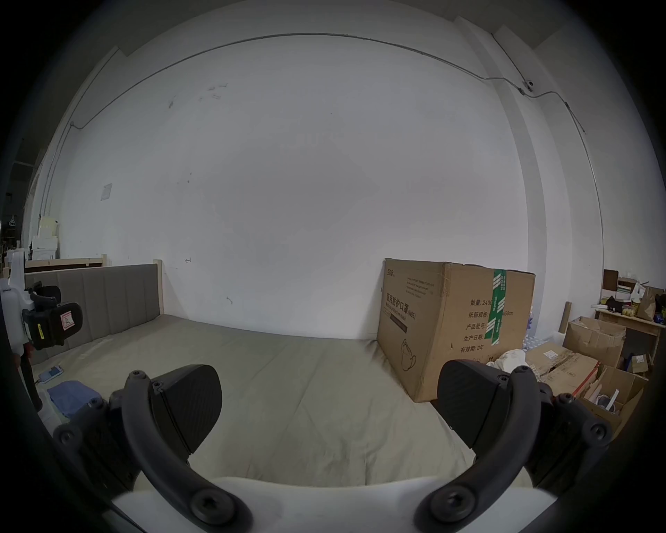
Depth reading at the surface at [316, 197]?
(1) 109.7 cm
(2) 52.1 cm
1
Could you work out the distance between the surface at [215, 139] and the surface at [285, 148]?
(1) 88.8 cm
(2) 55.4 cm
2
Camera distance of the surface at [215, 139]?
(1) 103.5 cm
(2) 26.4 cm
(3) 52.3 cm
1
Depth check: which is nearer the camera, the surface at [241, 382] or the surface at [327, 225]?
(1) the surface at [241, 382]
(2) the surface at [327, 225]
1
